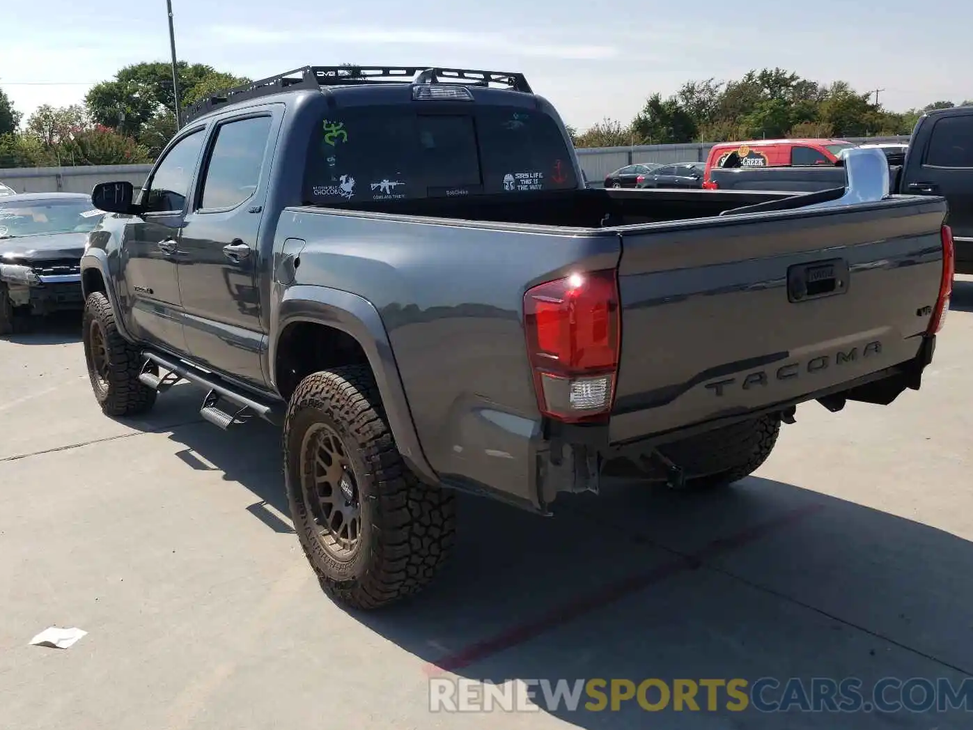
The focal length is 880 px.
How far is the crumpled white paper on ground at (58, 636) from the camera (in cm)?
348.2
